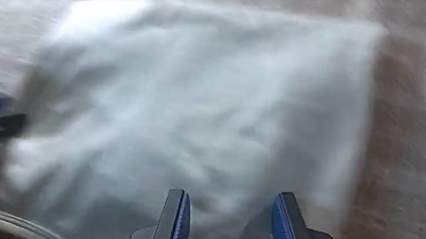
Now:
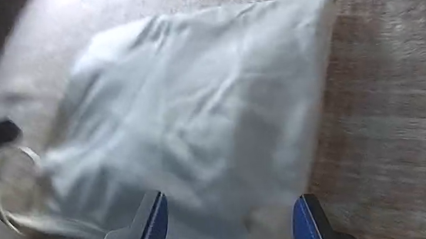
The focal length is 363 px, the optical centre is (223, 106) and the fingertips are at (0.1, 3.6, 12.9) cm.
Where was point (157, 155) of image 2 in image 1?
[161, 170]
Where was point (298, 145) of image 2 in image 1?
[338, 189]
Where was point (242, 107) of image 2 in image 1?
[279, 134]
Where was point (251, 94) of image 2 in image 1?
[291, 122]
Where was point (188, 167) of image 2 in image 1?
[204, 193]
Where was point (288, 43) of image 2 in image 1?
[339, 73]
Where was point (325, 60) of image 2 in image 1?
[372, 101]
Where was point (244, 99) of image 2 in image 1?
[282, 126]
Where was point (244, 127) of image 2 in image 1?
[278, 158]
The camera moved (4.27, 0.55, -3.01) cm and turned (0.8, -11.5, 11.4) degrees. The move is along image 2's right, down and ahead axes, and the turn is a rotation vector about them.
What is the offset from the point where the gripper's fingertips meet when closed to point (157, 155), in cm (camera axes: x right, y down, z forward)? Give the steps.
Match in image 1: (161, 170)
Lens distortion: small
Without the rotation = (161, 170) rotated by (-0.8, 11.5, -11.4) degrees = (248, 178)
Shift in x = 248 − 157 = 91 px
Pixels from centre = 248 − 223 = 25 px
Depth = (focal length × move right − pixels from centre × move ahead) / shift = (363 × 4.27 − 25 × (-3.01)) / 91 = (1550.01 − (-75.25)) / 91 = 1625.26 / 91 = 17.9 cm
Right of the camera = (x − centre x) × depth / focal length = (157 − 223) × 17.9 / 363 = -3.3 cm
Down from the camera = (y − centre y) × depth / focal length = (155 − 106) × 17.9 / 363 = 2.4 cm
Offset = (right, down, depth) − fingertips = (-3.3, 2.4, 17.9) − (0.1, 3.6, 12.9) = (-3.4, -1.2, 5.0) cm
If I closed now, would that point be between the fingertips? no
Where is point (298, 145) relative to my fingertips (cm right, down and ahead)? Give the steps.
Match in image 1: (338, 189)
Lens distortion: small
Without the rotation = (338, 189) rotated by (-0.8, 11.5, -11.4) degrees = (442, 168)
Shift in x = 442 − 298 = 144 px
Pixels from centre = 442 − 223 = 219 px
Depth = (focal length × move right − pixels from centre × move ahead) / shift = (363 × 4.27 − 219 × (-3.01)) / 144 = (1550.01 − (-659.19)) / 144 = 2209.2 / 144 = 15.3 cm
Right of the camera = (x − centre x) × depth / focal length = (298 − 223) × 15.3 / 363 = 3.2 cm
Down from the camera = (y − centre y) × depth / focal length = (145 − 106) × 15.3 / 363 = 1.6 cm
Offset = (right, down, depth) − fingertips = (3.2, 1.6, 15.3) − (0.1, 3.6, 12.9) = (3.1, -2.0, 2.4) cm
If I closed now, would that point be between the fingertips? no
